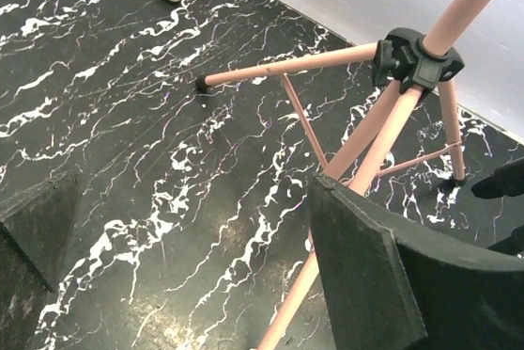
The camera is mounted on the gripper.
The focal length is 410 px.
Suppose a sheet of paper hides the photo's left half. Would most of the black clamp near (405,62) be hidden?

No

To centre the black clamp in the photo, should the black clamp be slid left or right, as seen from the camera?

Left

